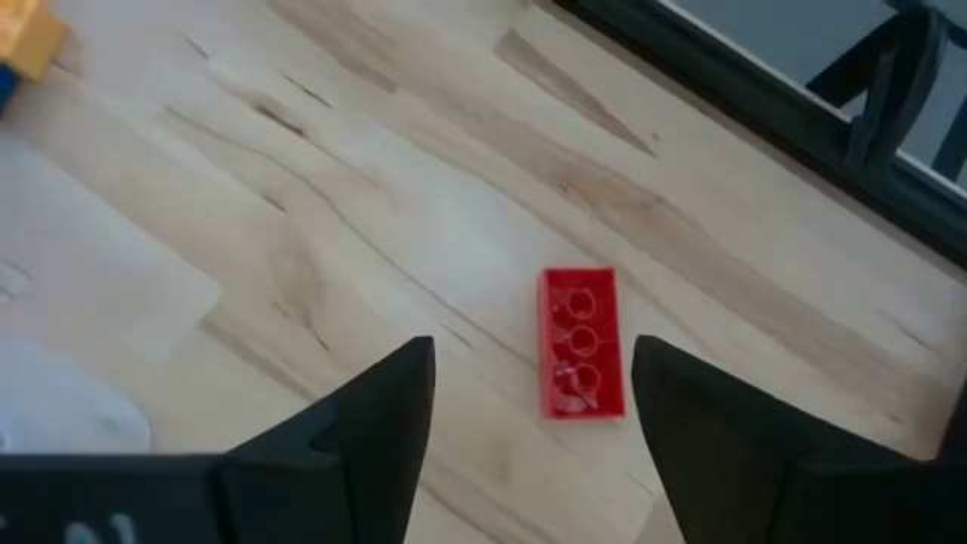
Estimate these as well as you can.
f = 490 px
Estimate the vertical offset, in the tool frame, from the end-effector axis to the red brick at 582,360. down: 0.053 m
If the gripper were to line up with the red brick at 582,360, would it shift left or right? right
